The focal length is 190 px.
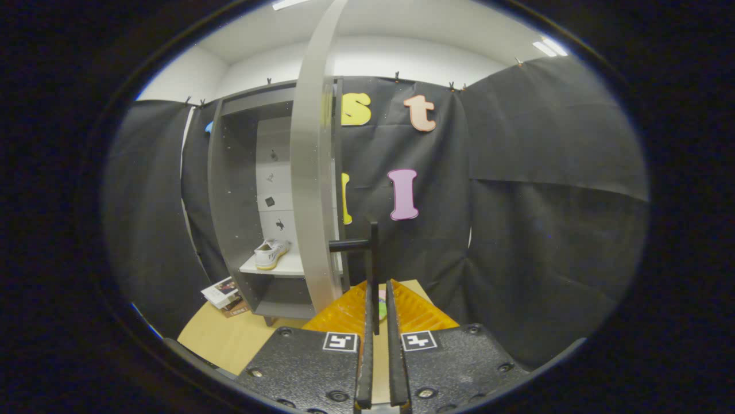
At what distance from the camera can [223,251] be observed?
6.68 inches

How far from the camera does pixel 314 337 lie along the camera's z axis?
0.056 metres

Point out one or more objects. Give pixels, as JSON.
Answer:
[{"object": "light wooden table", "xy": [229, 339]}]

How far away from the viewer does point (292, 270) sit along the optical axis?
210 mm

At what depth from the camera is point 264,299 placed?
24.8cm
